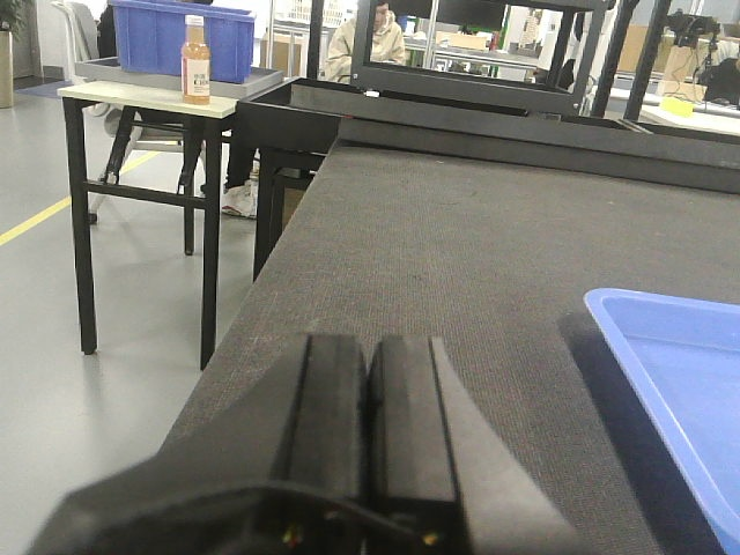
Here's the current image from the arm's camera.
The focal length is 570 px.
How far apart, point to point, are pixel <128, 430> and pixel <604, 480>?
A. 68.8 cm
B. 197.4 cm
C. 116.5 cm
C.
How far apart, point to point, are pixel <481, 365> and pixel <400, 124>?
A. 122.8 cm
B. 64.1 cm
C. 33.5 cm
B.
How far apart, point to point, are pixel <406, 422> and pixel <229, 125>?
A. 70.3 cm
B. 132.6 cm
B.
Which one is more distant from the lens: pixel <128, 430> or pixel <400, 124>?
A. pixel <128, 430>
B. pixel <400, 124>
A.
